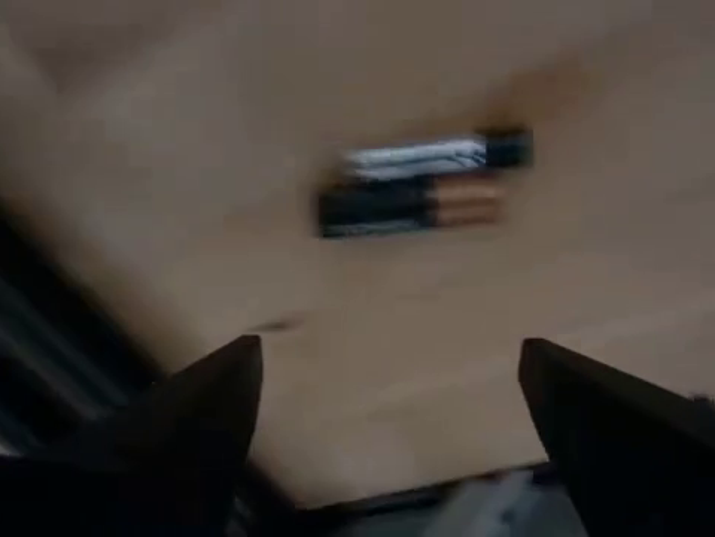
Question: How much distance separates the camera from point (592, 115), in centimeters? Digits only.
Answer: 12.2

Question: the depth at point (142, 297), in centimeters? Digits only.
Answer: 16.5

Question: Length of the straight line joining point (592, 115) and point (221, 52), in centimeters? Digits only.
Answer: 9.4

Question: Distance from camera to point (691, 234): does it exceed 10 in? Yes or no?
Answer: No

